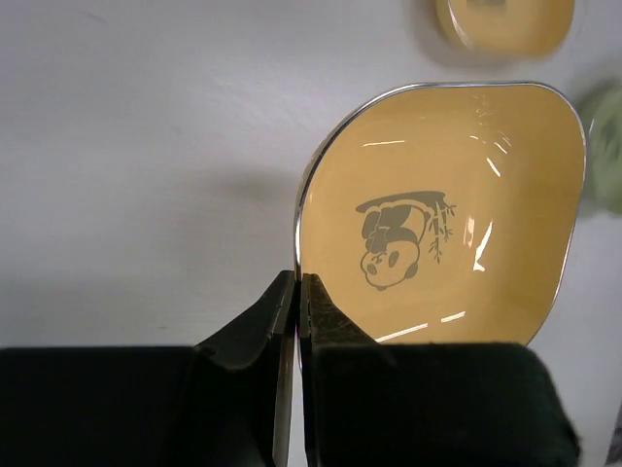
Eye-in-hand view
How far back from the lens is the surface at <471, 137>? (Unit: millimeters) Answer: 169 millimeters
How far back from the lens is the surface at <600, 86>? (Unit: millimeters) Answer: 440 millimeters
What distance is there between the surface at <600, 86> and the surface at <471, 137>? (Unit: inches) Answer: 15.8 inches
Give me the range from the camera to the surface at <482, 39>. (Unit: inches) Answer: 14.3 inches
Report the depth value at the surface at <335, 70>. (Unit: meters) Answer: 0.316 meters
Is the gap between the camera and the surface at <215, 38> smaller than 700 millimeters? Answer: yes
